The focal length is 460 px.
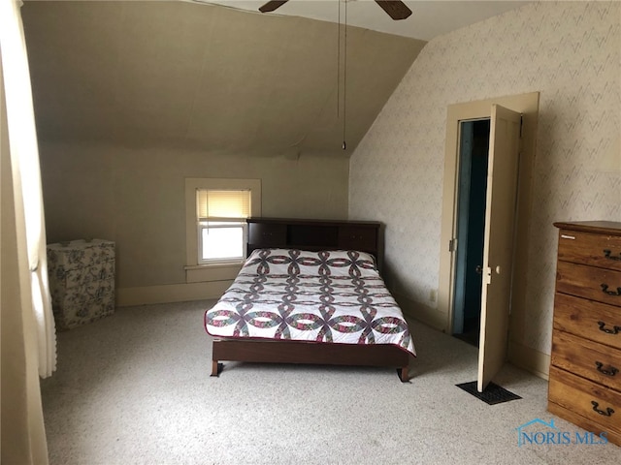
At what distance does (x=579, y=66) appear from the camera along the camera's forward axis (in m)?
2.92

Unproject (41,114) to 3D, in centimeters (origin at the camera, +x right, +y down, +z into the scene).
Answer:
(-238, -104, 402)

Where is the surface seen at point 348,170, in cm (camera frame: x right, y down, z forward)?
(47, -77, 563)

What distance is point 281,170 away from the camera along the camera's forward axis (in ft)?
17.5

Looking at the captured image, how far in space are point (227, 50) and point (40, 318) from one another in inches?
98.3

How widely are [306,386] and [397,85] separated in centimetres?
312

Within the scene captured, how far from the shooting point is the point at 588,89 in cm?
288

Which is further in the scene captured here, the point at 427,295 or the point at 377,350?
the point at 427,295

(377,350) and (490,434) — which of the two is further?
(377,350)

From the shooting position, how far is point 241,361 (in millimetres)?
3250

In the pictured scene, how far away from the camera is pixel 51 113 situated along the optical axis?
13.2 ft

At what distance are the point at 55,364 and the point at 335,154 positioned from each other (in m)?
3.65

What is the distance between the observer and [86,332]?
398cm

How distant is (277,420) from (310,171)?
11.1 feet

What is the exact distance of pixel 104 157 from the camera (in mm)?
4539

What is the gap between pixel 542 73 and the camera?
3.16m

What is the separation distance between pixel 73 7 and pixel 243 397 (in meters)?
2.95

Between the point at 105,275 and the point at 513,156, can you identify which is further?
the point at 105,275

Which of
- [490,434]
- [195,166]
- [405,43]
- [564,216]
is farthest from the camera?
[195,166]

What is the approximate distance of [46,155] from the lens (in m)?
4.31

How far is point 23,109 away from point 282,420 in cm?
226

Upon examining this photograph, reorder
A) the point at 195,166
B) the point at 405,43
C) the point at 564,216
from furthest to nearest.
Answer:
the point at 195,166
the point at 405,43
the point at 564,216

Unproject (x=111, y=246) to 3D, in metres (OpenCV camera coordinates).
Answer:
(-1.92, 0.14, 4.39)
